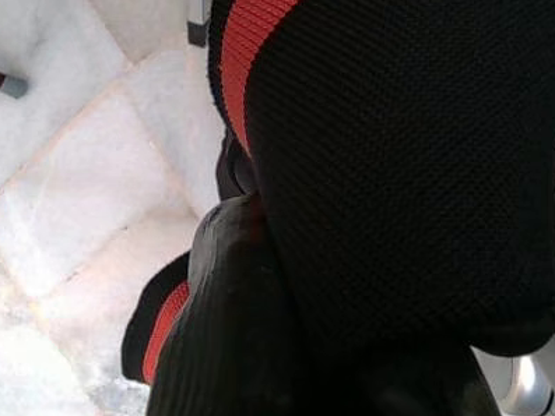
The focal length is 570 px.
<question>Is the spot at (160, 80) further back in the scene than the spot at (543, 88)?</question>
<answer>Yes</answer>
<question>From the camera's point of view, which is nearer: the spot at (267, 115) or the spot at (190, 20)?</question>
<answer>spot at (267, 115)</answer>
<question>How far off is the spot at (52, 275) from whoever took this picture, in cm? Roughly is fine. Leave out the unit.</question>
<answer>70</answer>
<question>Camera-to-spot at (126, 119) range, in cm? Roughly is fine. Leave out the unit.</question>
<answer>67</answer>
